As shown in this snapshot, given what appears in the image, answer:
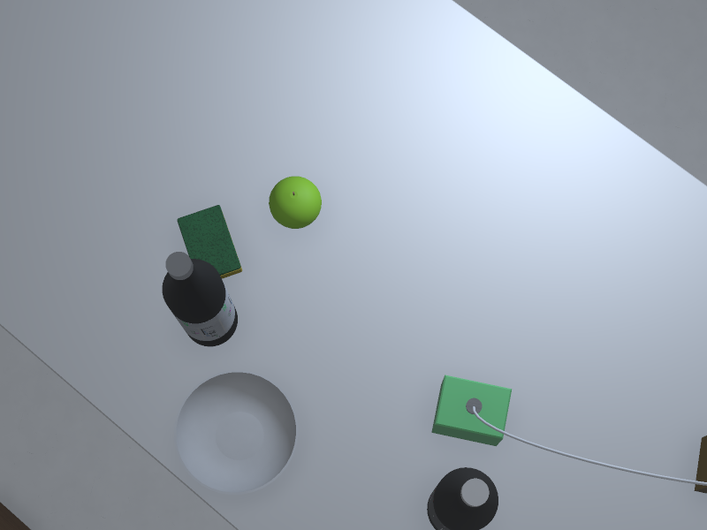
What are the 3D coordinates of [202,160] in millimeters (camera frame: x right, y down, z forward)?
(-220, -153, 1726)

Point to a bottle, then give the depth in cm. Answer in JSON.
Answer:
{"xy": [463, 501], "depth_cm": 131.4}

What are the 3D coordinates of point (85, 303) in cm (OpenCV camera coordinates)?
(-37.9, 5.4, 167.1)

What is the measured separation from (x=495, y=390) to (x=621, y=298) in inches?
10.07

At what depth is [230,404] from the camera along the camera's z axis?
1627 mm

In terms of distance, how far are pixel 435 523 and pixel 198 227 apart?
20.68 inches

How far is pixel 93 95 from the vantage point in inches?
69.05

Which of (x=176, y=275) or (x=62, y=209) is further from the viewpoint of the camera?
(x=62, y=209)

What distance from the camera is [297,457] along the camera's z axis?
161.2 centimetres

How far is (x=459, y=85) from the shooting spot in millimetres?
1753

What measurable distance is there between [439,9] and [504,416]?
0.637 metres

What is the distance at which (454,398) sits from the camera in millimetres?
1543

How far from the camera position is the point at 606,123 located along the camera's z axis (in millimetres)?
1735

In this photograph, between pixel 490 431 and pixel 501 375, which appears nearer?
pixel 490 431

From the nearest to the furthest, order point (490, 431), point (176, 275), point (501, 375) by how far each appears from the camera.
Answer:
point (176, 275) → point (490, 431) → point (501, 375)

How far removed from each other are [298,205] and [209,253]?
144 millimetres

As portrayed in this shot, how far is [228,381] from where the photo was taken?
63.42 inches

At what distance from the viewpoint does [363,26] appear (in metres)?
1.780
